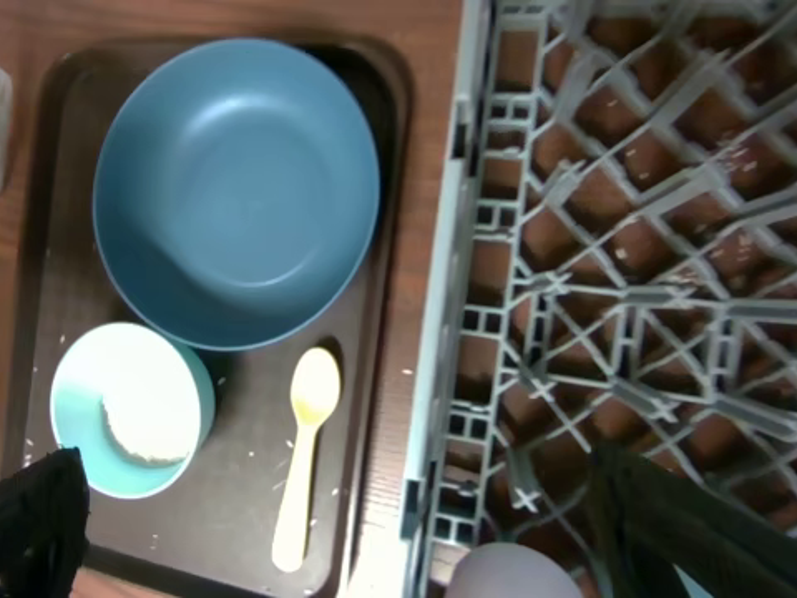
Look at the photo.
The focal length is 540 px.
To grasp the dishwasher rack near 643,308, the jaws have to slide right.
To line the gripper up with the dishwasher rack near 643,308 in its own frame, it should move 183 millimeters to the right and 65 millimeters down.
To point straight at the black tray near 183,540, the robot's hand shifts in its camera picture down.
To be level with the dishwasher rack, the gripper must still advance 211 millimeters.
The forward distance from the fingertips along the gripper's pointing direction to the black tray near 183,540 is 221 millimeters.
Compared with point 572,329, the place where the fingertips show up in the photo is lower.
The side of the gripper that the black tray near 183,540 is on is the left.
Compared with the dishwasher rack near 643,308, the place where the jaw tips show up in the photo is lower.
